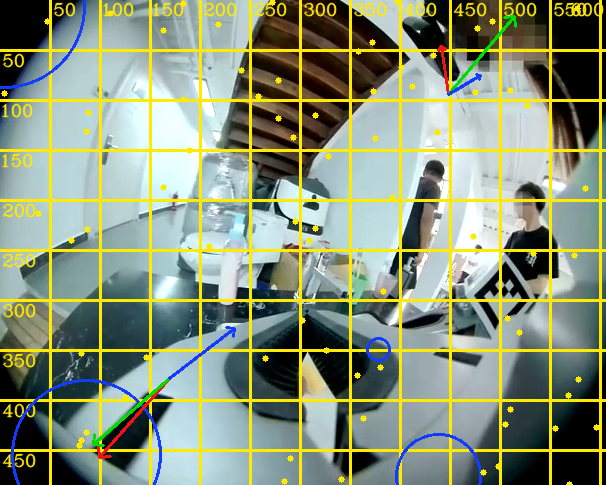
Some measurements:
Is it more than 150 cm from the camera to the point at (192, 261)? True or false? False
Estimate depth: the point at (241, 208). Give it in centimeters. 116 cm
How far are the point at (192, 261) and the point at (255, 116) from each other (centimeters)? 181 cm
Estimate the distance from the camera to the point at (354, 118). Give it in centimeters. 142 cm
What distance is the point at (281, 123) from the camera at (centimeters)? 152 cm
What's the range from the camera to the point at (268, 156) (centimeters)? 202 cm
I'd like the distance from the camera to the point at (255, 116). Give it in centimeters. 140 cm
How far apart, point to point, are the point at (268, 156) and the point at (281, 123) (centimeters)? 60 cm
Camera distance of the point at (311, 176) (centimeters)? 217 cm
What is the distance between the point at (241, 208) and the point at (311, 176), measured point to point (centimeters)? 141 cm
